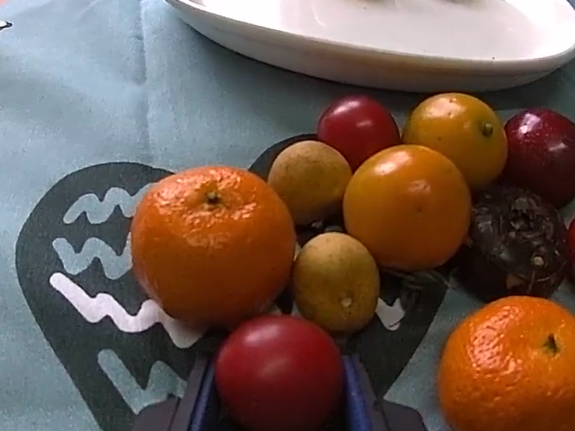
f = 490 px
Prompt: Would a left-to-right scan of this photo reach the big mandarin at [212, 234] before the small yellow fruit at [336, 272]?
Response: yes

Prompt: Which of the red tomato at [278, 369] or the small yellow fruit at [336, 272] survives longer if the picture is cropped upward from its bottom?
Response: the small yellow fruit

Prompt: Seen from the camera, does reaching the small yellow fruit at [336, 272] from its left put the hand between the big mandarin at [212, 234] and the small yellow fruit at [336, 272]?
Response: yes

